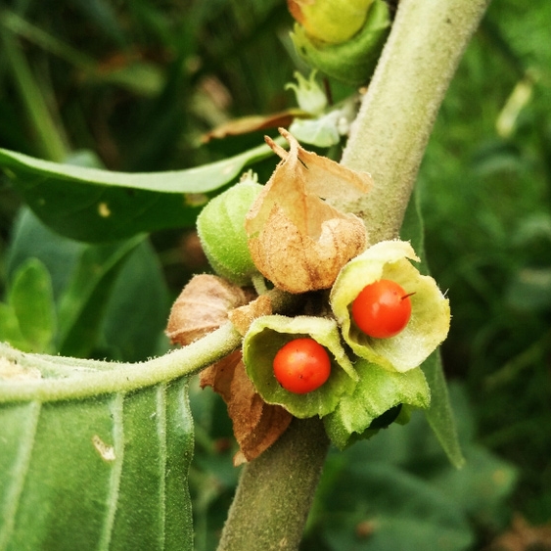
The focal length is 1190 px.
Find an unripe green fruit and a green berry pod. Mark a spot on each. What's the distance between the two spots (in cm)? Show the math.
Unripe green fruit: at (229, 232), depth ≈ 12.8 cm
Green berry pod: at (421, 307), depth ≈ 12.3 cm
Difference in the image plane ≈ 2.1 cm
Depth difference = 12.8 - 12.3 = 0.5 cm
Total distance = √(difference in the image plane² + depth difference²) = √(2.1² + 0.5²) = 2.2 cm
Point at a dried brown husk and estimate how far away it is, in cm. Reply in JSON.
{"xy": [305, 219], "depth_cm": 12.3}
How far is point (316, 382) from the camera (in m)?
0.12
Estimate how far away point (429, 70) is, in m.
0.14
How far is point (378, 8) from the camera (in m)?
0.15
